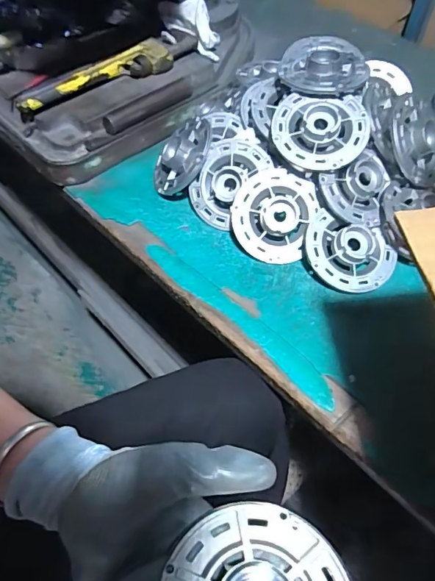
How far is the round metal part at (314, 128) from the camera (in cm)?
52.4
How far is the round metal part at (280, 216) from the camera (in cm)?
53.4
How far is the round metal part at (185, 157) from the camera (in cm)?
59.6
